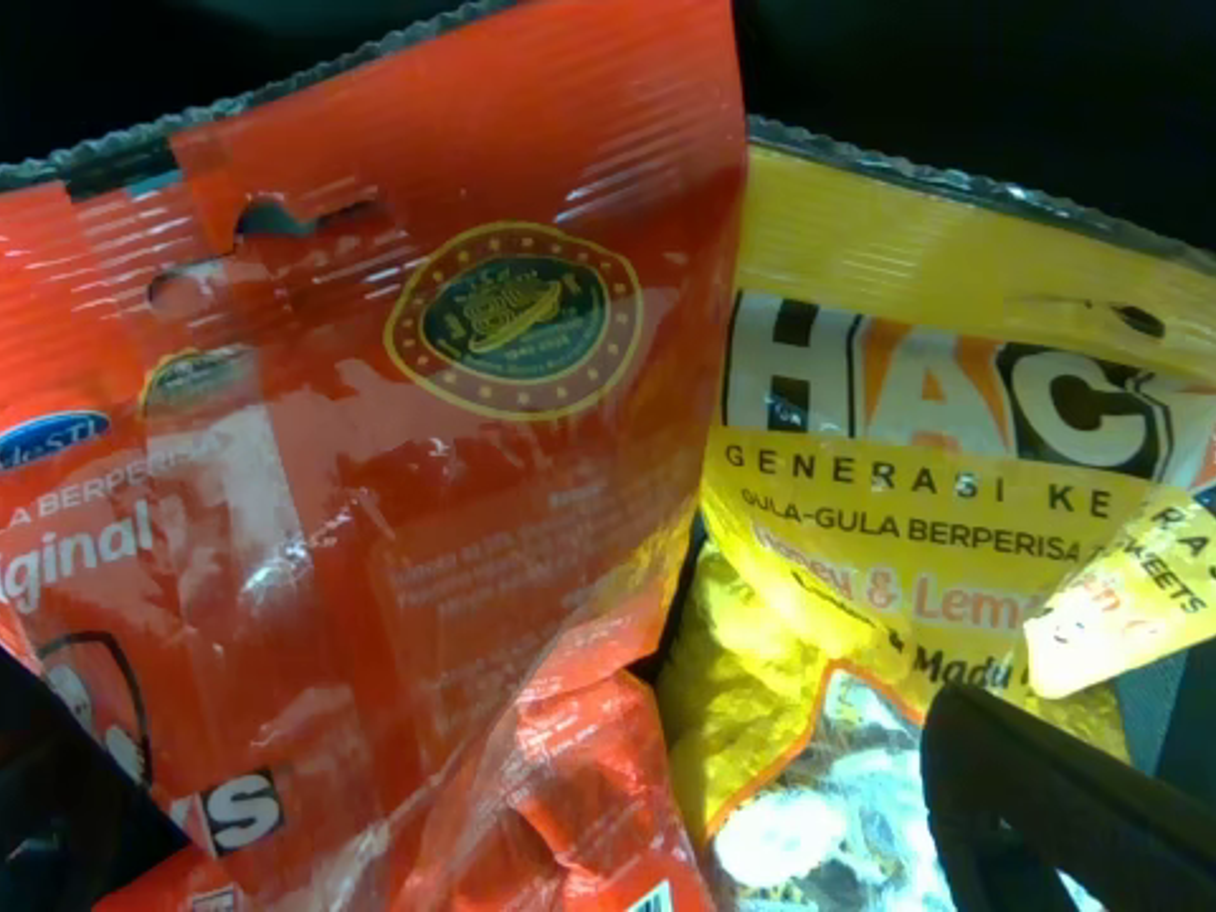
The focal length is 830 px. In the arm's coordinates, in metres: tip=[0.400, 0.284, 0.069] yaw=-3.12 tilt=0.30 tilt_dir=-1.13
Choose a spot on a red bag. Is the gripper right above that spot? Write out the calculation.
Red bag: at (282, 515)
Going straight down, the gripper lands at: (556, 566)
Gap right in the image ≈ -0.024 m
Gap up in the image ≈ 0.029 m
Image right, in the arm's axes = (cos(yaw), sin(yaw)) = (cos(-3.12), sin(-3.12)) = (-1.000, -0.022)
Image up, in the arm's axes = (-sin(yaw), cos(yaw)) = (0.022, -1.000)
Move = gap right · image right + gap up · image up = -0.024 · (-1.000, -0.022) + 0.029 · (0.022, -1.000) = (0.025, -0.028) m
Target = tip + move = (0.400, 0.284) + (0.025, -0.028) = (0.425, 0.256) m
Distance to move = √(0.025² + (-0.028)²) = 0.038 m
Lined up (within 0.02 m)? 0.038 ≥ 0.02, so no
